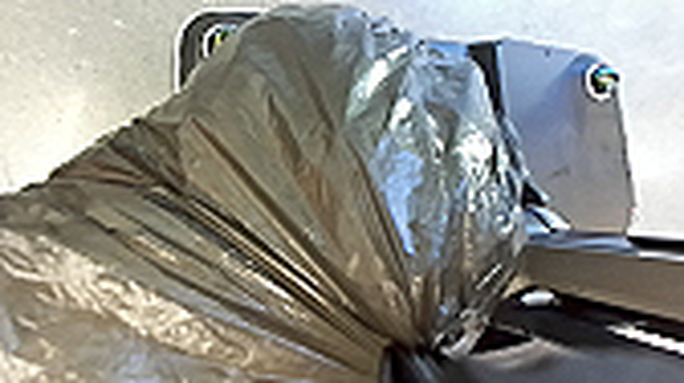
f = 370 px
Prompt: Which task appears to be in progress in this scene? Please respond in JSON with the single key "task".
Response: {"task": "handling a plastic bag with a gripper"}

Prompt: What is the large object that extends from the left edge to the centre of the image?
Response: It is a shiny, translucent dark plastic bag.

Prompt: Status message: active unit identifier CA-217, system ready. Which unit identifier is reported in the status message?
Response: The reported unit identifier is CA-217.

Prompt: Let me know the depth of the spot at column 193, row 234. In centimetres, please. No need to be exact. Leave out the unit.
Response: 14

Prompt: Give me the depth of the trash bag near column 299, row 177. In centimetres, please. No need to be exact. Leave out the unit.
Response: 13

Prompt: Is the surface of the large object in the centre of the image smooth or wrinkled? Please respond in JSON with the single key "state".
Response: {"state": "wrinkled"}

